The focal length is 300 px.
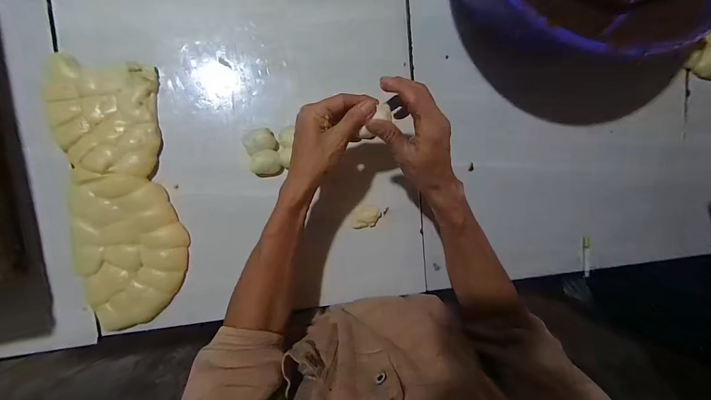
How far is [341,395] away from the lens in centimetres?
29.3

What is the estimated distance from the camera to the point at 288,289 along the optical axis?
36.2 cm

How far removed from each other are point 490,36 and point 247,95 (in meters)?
0.367

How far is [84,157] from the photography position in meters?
0.403

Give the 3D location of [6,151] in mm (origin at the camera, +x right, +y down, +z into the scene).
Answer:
(-464, -64, 398)

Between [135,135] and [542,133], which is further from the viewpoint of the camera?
[542,133]

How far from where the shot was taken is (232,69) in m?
0.439

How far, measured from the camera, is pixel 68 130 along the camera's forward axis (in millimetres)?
402

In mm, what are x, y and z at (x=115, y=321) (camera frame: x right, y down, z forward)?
(-340, 173, 425)

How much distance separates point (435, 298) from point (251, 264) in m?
0.285

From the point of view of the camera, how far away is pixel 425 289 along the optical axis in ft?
1.622

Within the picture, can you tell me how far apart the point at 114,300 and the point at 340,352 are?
0.335m

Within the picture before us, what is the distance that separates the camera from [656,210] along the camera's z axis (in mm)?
666

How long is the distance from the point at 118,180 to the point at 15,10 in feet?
0.858

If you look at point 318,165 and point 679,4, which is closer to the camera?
point 318,165

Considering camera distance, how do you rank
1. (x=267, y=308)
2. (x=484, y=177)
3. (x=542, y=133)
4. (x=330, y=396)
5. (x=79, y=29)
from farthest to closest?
(x=484, y=177) > (x=542, y=133) > (x=79, y=29) > (x=267, y=308) > (x=330, y=396)

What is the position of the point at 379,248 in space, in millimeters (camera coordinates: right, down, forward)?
(39, 79, 485)

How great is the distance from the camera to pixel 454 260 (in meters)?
0.402

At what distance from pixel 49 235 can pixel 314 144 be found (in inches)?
16.37

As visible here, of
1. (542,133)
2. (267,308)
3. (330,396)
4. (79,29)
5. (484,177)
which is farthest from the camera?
(484,177)

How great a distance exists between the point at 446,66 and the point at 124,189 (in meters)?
0.615

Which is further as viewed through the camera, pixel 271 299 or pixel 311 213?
pixel 311 213

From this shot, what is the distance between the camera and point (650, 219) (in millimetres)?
682
